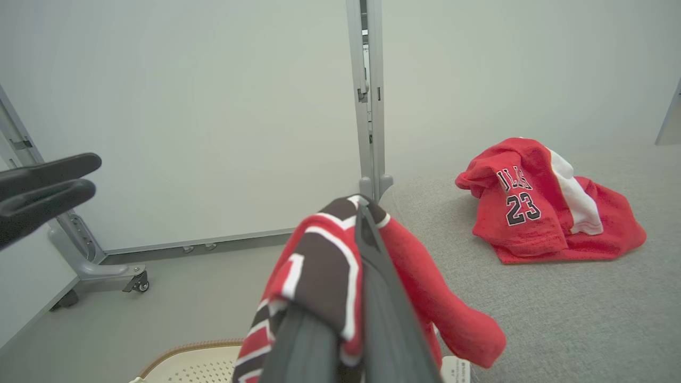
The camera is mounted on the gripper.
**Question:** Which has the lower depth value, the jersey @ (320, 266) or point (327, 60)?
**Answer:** the jersey @ (320, 266)

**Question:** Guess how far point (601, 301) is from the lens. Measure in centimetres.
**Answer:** 23.1 centimetres

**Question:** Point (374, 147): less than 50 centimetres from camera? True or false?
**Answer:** false

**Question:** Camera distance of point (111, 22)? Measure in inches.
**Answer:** 23.8 inches

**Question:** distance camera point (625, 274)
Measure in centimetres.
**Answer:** 24.8 centimetres

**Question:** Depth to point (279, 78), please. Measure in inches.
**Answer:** 27.2 inches

